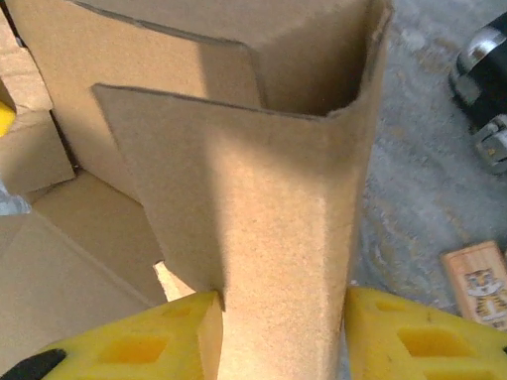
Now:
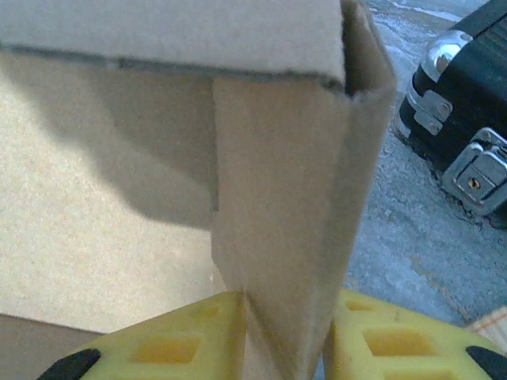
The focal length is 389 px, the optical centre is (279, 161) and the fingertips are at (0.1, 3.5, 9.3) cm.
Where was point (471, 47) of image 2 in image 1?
[504, 46]
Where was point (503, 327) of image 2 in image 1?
[485, 254]
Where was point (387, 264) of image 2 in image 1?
[415, 198]
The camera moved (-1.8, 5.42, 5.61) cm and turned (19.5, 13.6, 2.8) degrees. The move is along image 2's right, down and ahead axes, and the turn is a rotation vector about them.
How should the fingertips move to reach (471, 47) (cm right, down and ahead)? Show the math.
In image 1: (504, 46)
Lens distortion: small
Corrected for the turn = (504, 46) rotated by (-19.5, -13.6, -2.8) degrees = (385, 179)
Shift in y = 179 - 47 = 132 px
Pixels from centre = 179 - 161 = 18 px
Depth = (focal length × move down - pixels from centre × move ahead) / shift = (389 × 5.42 - 18 × 5.61) / 132 = (2108.38 - 100.98) / 132 = 2007.4 / 132 = 15.2 cm
Right of the camera = (x - centre x) × depth / focal length = (471 - 279) × 15.2 / 389 = 7.5 cm
Down from the camera = (y - centre y) × depth / focal length = (47 - 161) × 15.2 / 389 = -4.5 cm
From the fingertips = (right, down, depth) - fingertips = (7.5, -4.5, 15.2) - (0.1, 3.5, 9.3) = (7.4, -8.0, 5.9) cm
If I closed now, would that point be between the fingertips? no
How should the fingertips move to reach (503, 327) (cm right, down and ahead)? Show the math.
In image 1: (485, 254)
Lens distortion: small
Corrected for the turn = (485, 254) rotated by (-19.5, -13.6, -2.8) degrees = (405, 386)
Shift in x = 405 - 503 = -98 px
Pixels from centre = 405 - 279 = 126 px
Depth = (focal length × move right - pixels from centre × move ahead) / shift = (389 × (-1.8) - 126 × 5.61) / (-98) = (-700.2 - 706.86) / (-98) = -1407.06 / (-98) = 14.4 cm
Right of the camera ≈ 8.4 cm
Down from the camera ≈ 6.3 cm
From the fingertips = (right, down, depth) - fingertips = (8.4, 6.3, 14.4) - (0.1, 3.5, 9.3) = (8.3, 2.8, 5.1) cm
If I closed now, would that point be between the fingertips? no
